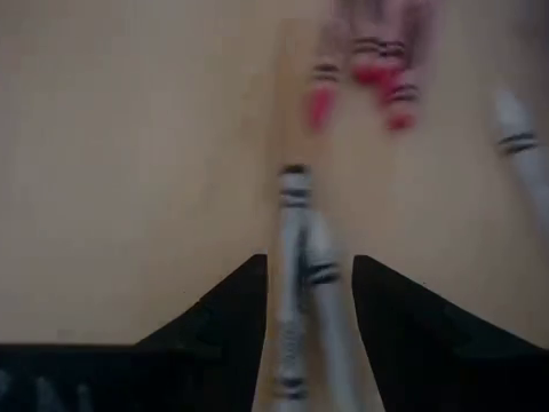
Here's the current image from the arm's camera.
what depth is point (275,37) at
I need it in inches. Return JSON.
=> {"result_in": 5.7}
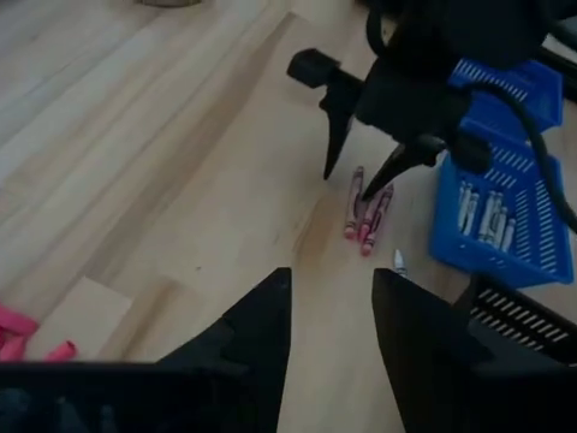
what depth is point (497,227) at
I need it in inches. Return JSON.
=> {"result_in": 15.4}
